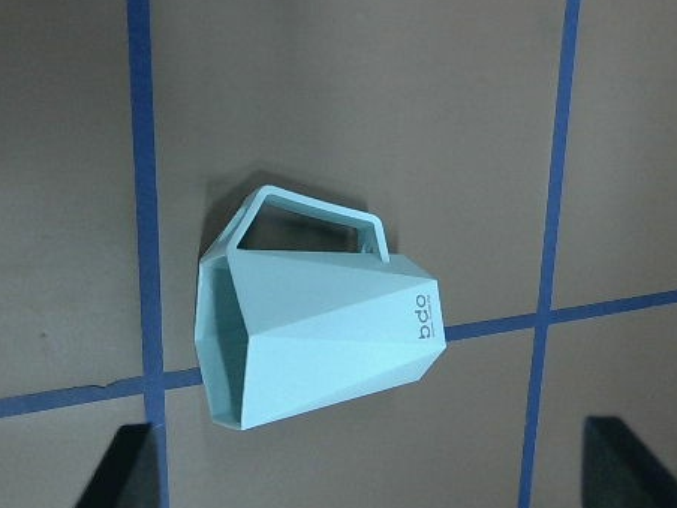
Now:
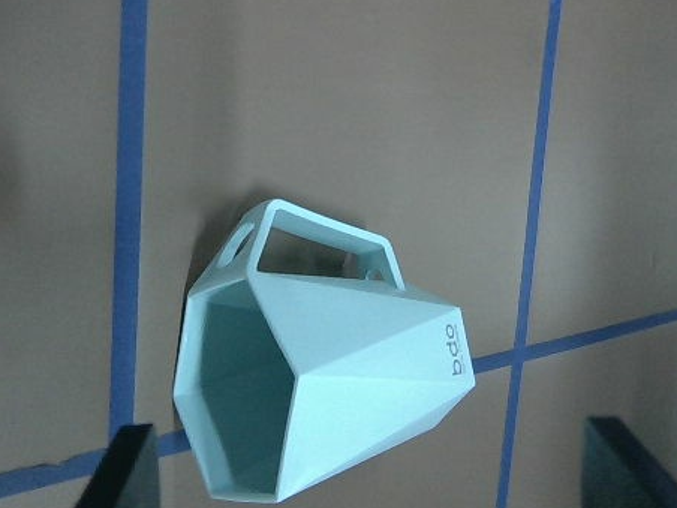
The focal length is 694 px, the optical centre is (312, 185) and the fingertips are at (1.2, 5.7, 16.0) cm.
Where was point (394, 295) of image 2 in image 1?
[370, 269]
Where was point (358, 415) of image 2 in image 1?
[314, 369]
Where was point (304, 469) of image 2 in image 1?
[266, 407]
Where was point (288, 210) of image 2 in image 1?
[278, 195]
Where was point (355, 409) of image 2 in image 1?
[310, 364]
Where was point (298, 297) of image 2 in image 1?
[267, 271]
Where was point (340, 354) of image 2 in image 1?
[294, 320]
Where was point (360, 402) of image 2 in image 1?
[314, 358]
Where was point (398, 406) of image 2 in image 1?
[357, 363]
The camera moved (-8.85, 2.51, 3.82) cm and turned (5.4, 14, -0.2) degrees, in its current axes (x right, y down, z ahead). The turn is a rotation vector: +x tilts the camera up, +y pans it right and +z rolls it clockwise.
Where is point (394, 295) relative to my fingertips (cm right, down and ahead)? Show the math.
In image 1: (370, 269)
Lens distortion: small
With the camera's turn undone = (370, 269) rotated by (-5.4, -14, 0.2) degrees = (198, 338)
Disparity in x = 198 - 394 = -196 px
Pixels from centre = 198 - 312 = -114 px
Depth = (focal length × move right - pixels from centre × move ahead) / disparity = (694 × (-8.85) - (-114) × 3.82) / (-196) = (-6141.9 - (-435.48)) / (-196) = -5706.42 / (-196) = 29.1 cm
Right of the camera = (x - centre x) × depth / focal length = (394 - 312) × 29.1 / 694 = 3.4 cm
Down from the camera = (y - centre y) × depth / focal length = (295 - 185) × 29.1 / 694 = 4.6 cm
Offset = (right, down, depth) - fingertips = (3.4, 4.6, 29.1) - (1.2, 5.7, 16.0) = (2.2, -1.1, 13.1) cm
Is that point where the fingertips would close? no
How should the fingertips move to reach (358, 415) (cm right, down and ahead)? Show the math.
In image 1: (314, 369)
Lens distortion: small
With the camera's turn undone = (314, 369) rotated by (-5.4, -14, 0.2) degrees = (137, 448)
Disparity in x = 137 - 358 = -221 px
Pixels from centre = 137 - 312 = -175 px
Depth = (focal length × move right - pixels from centre × move ahead) / disparity = (694 × (-8.85) - (-175) × 3.82) / (-221) = (-6141.9 - (-668.5)) / (-221) = -5473.4 / (-221) = 24.8 cm
Right of the camera = (x - centre x) × depth / focal length = (358 - 312) × 24.8 / 694 = 1.6 cm
Down from the camera = (y - centre y) × depth / focal length = (415 - 185) × 24.8 / 694 = 8.2 cm
Offset = (right, down, depth) - fingertips = (1.6, 8.2, 24.8) - (1.2, 5.7, 16.0) = (0.4, 2.5, 8.8) cm
Is that point where the fingertips would close? no
